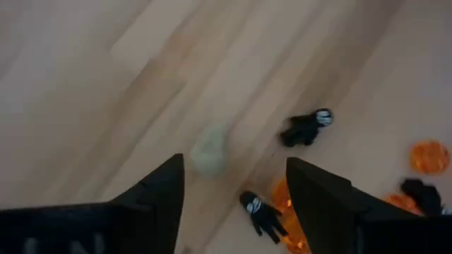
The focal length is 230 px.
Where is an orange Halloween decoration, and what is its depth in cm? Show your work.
Location: (429, 157)
Edge pixels: (430, 140), (430, 173)
Apparent size = 173 - 140 = 33 px
True size ≈ 2.4 cm
Distance from the camera = focal length × true size / apparent size = 230 × 2.4 / 33 = 16.7 cm
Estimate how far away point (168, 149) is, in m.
0.138
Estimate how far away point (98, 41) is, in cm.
13.6
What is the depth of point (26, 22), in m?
0.131
